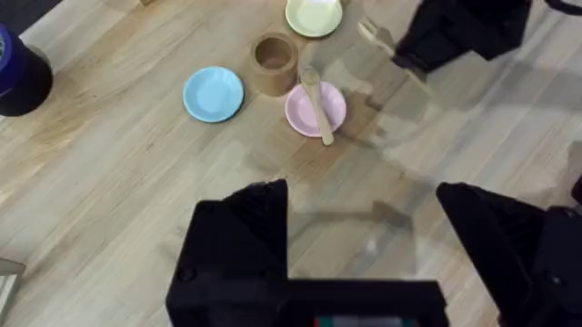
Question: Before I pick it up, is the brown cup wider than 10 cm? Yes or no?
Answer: No

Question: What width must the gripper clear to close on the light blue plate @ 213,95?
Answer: About 7.9 cm

